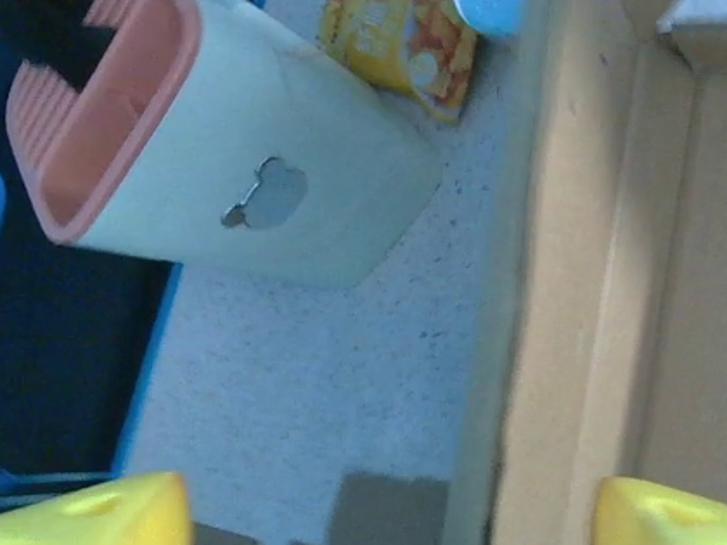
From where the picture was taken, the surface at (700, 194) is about 314 millimetres away.
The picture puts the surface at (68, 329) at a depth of 552 millimetres.
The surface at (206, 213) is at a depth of 332 millimetres.
